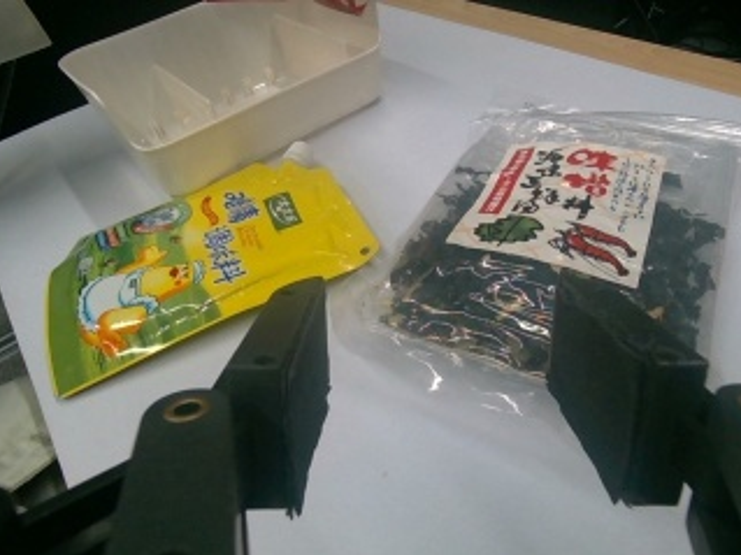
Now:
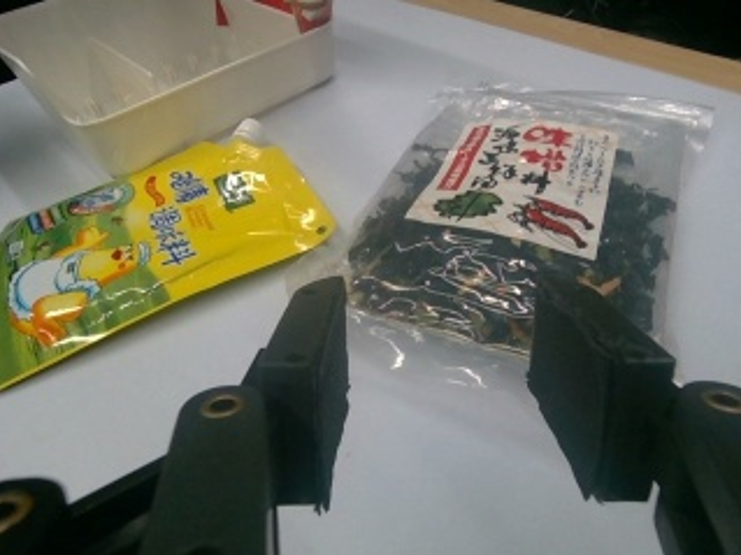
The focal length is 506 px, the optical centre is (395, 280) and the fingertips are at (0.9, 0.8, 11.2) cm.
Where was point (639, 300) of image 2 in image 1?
[683, 331]
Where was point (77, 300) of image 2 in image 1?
[138, 314]
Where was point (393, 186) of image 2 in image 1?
[436, 209]
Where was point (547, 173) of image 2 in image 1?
[589, 197]
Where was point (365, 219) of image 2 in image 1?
[407, 242]
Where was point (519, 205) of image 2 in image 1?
[560, 231]
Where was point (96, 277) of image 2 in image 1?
[155, 293]
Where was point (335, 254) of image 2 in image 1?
[377, 276]
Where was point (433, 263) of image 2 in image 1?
[472, 288]
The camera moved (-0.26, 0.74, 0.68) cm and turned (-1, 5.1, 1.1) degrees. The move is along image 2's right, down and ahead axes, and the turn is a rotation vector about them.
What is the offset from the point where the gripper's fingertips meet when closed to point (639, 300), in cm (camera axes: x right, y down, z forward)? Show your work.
In image 1: (683, 331)
Lens distortion: small
Without the rotation = (683, 331) rotated by (1, -5.1, -1.1) degrees = (627, 315)
Disparity in y = 315 − 300 = 15 px
Pixels from centre = 315 − 280 = 35 px
Depth = (focal length × move down − pixels from centre × move ahead) / disparity = (506 × 0.74 − 35 × 0.68) / 15 = (374.44 − 23.8) / 15 = 350.64 / 15 = 23.4 cm
Right of the camera ≈ 11.4 cm
Down from the camera ≈ 0.9 cm
From the fingertips = (right, down, depth) − fingertips = (11.4, 0.9, 23.4) − (0.9, 0.8, 11.2) = (10.5, 0.1, 12.2) cm
Would the fingertips close on that exact spot? no
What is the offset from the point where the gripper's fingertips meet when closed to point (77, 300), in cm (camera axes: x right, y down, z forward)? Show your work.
In image 1: (138, 314)
Lens distortion: small, but the point shifts too little to triangulate reliably
Depth ≈ 27.0 cm
Right of the camera = (x − centre x) × depth / focal length = (77 − 395) × 27.0 / 506 = -17.0 cm
Down from the camera = (y − centre y) × depth / focal length = (300 − 280) × 27.0 / 506 = 1.1 cm
From the fingertips = (right, down, depth) − fingertips = (-17.0, 1.1, 27.0) − (0.9, 0.8, 11.2) = (-17.9, 0.3, 15.8) cm
Would the fingertips close on that exact spot? no
